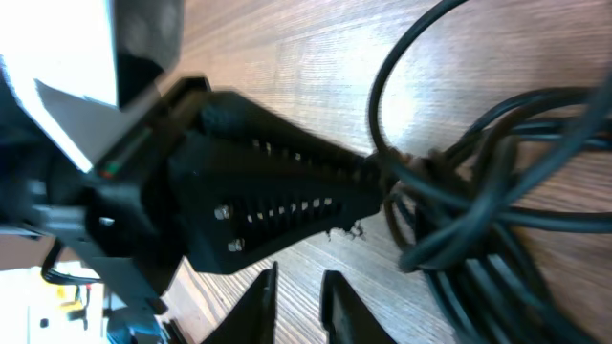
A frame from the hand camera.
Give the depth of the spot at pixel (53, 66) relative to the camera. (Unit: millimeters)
roughly 87 millimeters
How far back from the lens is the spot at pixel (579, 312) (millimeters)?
roughly 140 millimeters
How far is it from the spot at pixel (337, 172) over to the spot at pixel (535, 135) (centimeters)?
roughly 10.1 centimeters
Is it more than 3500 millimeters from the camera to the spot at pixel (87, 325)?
no
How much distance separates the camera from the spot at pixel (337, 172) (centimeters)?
roughly 12.5 centimeters
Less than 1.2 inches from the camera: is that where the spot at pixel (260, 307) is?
no
